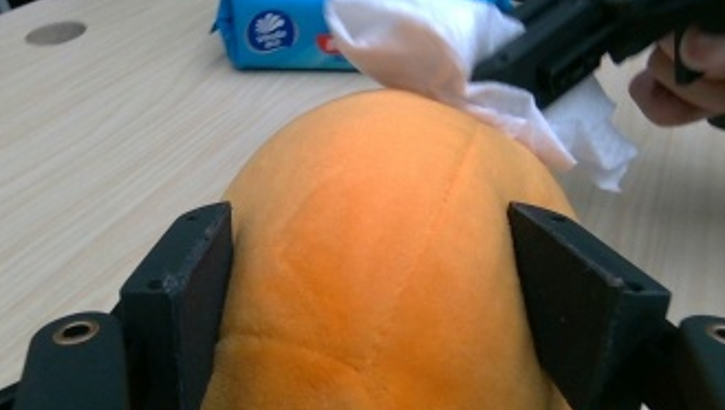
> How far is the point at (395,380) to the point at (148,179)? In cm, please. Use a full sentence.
The vector from the point at (395,380) to the point at (148,179) has a length of 22.3 centimetres.
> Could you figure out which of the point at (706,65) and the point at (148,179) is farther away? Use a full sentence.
Of the point at (706,65) and the point at (148,179), the more remote from the camera is the point at (148,179).
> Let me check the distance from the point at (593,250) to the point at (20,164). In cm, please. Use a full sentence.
The distance from the point at (593,250) to the point at (20,164) is 30.3 centimetres.
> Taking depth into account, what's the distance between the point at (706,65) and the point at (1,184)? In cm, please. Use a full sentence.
The straight-line distance between the point at (706,65) and the point at (1,184) is 32.3 centimetres.
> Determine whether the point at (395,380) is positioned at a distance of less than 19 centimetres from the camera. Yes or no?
Yes
